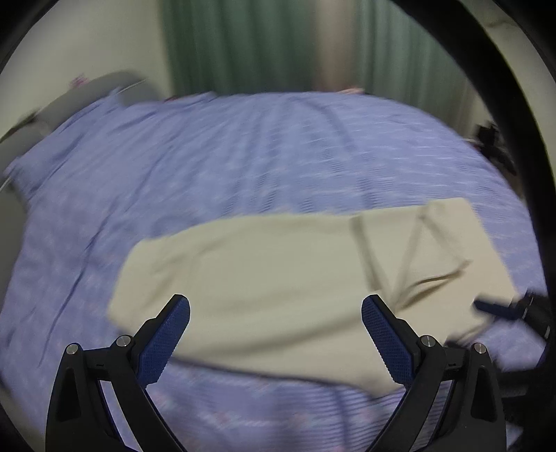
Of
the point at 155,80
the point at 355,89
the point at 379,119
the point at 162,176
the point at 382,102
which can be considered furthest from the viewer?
the point at 155,80

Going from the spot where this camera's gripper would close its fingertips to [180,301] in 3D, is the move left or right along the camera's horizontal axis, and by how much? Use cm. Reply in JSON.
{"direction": "left", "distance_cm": 4.8}

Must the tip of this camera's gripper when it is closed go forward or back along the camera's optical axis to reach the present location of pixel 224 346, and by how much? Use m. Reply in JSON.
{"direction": "forward", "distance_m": 0.082}

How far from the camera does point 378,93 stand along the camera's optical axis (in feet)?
5.040

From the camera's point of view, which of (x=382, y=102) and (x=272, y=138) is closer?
(x=272, y=138)

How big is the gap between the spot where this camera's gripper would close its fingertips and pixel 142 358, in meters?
0.088

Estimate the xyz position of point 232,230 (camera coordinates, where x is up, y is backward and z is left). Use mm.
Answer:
(9, -319, 64)

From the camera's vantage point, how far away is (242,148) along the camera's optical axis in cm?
49.1

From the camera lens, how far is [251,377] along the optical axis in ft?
0.640

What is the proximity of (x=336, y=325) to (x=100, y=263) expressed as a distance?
0.411m

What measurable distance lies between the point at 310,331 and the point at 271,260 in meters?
0.109

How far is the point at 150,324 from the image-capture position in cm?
7.5

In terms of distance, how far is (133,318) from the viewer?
23.3 cm

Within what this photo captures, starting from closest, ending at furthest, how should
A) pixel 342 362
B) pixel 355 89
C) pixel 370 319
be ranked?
pixel 370 319, pixel 342 362, pixel 355 89

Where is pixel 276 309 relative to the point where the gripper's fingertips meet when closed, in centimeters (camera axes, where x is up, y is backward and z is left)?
(-5.3, -11.2, -0.2)

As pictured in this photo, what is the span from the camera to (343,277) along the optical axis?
0.263m

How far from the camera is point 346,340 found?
0.678ft

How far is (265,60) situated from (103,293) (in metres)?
2.055

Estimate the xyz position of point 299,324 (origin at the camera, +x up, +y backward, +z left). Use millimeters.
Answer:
(-102, -228, -28)

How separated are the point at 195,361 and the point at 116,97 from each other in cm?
121.9

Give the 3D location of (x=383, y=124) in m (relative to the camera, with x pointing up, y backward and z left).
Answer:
(0.420, -0.648, -0.411)

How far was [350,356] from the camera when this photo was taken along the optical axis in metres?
0.193

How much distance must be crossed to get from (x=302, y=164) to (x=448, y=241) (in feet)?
1.041

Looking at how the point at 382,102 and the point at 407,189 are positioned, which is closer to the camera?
the point at 407,189

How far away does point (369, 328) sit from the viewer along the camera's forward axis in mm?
94

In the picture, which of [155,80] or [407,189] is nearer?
[407,189]

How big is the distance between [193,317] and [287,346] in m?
0.118
